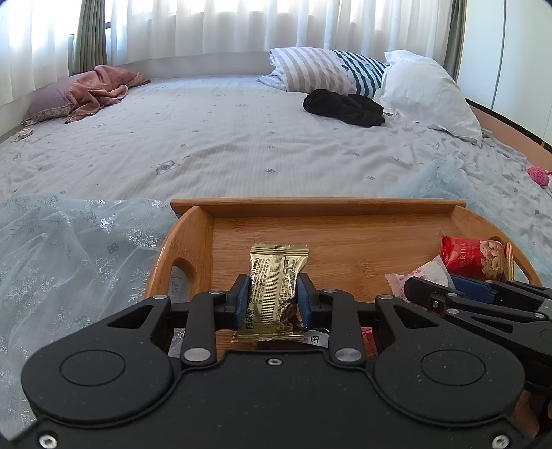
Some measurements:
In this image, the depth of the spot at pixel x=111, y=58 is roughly 105.8 centimetres.
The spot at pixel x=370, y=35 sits 118.5 centimetres from the camera.
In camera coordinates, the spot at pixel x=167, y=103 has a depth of 68.5 centimetres.
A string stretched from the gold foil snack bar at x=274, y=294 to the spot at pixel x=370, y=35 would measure 164.5 centimetres.
